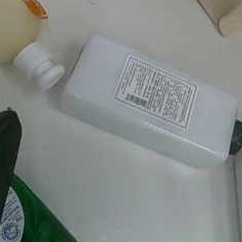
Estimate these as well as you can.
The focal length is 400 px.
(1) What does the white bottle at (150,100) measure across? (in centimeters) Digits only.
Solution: 7.9
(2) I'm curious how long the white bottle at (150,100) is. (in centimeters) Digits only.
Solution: 16.2
